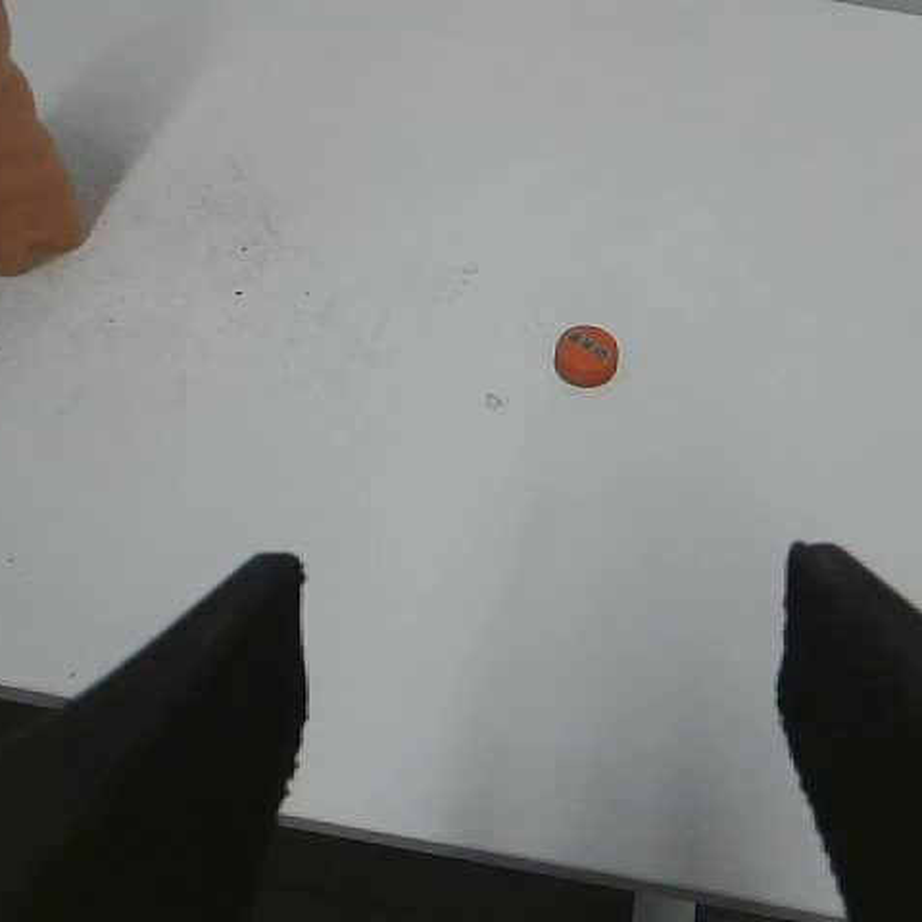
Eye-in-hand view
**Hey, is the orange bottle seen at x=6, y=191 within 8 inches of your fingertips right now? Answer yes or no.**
no

